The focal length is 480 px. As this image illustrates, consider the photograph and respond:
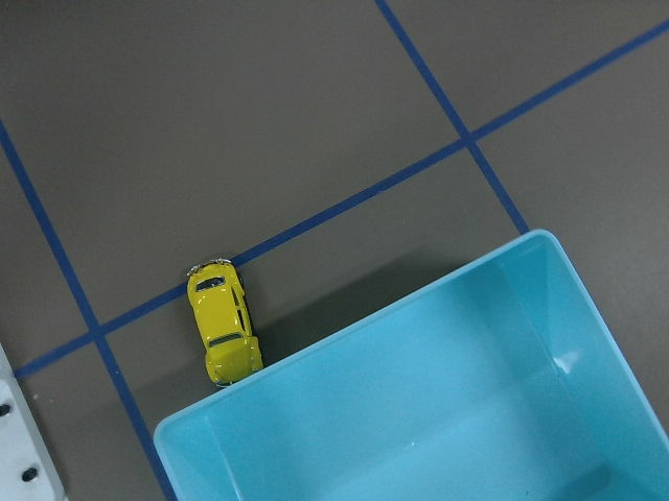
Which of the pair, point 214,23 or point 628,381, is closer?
point 628,381

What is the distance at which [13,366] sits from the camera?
1.414ft

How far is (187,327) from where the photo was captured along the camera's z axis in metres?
0.441

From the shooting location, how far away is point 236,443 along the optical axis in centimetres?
42.3

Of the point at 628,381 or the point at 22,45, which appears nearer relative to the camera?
the point at 628,381

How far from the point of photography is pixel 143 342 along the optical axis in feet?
1.438

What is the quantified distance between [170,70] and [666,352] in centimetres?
54.5

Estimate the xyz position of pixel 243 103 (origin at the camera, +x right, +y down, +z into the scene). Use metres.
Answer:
(-0.090, -0.143, 0.475)

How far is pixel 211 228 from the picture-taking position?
1.496 ft

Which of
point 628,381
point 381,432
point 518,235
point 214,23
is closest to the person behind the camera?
point 628,381

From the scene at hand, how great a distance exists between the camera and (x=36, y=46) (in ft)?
1.579

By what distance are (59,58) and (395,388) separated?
0.459m

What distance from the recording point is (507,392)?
43.2 centimetres

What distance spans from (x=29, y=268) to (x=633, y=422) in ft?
1.722

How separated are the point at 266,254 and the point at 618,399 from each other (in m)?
0.311

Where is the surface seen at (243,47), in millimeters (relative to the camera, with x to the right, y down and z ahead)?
(-92, -203, 486)

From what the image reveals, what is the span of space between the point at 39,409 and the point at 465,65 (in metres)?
0.514

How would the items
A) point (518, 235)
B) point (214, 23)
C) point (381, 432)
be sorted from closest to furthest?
point (381, 432)
point (518, 235)
point (214, 23)

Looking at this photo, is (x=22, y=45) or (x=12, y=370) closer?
(x=12, y=370)

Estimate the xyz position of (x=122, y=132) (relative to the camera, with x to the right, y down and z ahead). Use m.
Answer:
(-0.206, -0.114, 0.469)

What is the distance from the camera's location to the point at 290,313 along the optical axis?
44.4 centimetres

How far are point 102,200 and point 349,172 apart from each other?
0.777 ft

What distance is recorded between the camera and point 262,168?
0.465m
